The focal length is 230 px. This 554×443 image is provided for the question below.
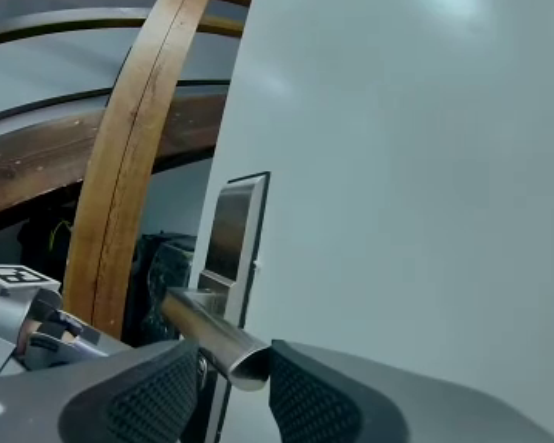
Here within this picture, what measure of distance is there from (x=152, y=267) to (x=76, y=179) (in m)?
0.59

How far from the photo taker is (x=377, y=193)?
5.23 inches

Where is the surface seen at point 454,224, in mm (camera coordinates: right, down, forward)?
(85, 1, 100)

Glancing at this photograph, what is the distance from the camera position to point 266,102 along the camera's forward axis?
0.24 metres

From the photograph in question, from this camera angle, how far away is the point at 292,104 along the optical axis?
20.5cm

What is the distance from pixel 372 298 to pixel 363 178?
0.232 ft

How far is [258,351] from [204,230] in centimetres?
20.4

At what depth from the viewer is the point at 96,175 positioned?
0.42m

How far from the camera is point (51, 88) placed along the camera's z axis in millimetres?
1179

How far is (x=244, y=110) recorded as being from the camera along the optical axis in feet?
0.89

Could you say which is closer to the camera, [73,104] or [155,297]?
[155,297]

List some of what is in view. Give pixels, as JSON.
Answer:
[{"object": "door handle", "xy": [212, 331]}]

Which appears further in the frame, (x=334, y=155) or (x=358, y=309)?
(x=334, y=155)

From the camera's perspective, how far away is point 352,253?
5.40 inches

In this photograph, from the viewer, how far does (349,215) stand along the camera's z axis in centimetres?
14.4

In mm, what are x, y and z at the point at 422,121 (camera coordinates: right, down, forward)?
(83, -56, 118)

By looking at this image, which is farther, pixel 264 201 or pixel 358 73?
pixel 264 201

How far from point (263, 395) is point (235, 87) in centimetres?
36.9
